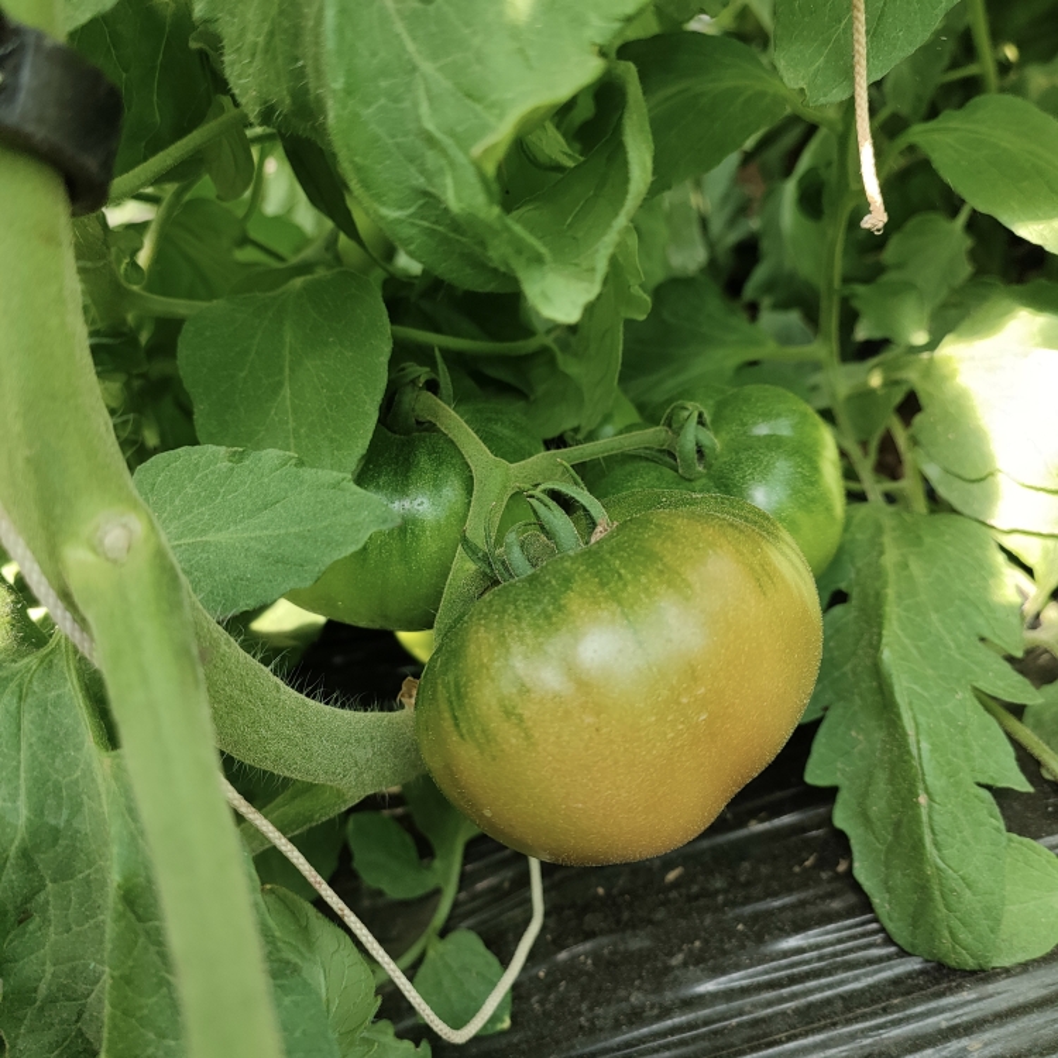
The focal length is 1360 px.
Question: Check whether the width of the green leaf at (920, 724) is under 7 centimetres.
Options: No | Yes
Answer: Yes

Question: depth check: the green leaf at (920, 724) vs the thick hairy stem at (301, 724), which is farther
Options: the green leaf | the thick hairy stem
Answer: the green leaf

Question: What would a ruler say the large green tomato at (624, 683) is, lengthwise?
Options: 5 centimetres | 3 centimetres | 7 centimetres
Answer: 7 centimetres

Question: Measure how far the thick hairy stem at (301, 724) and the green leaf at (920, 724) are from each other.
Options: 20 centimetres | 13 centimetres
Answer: 13 centimetres

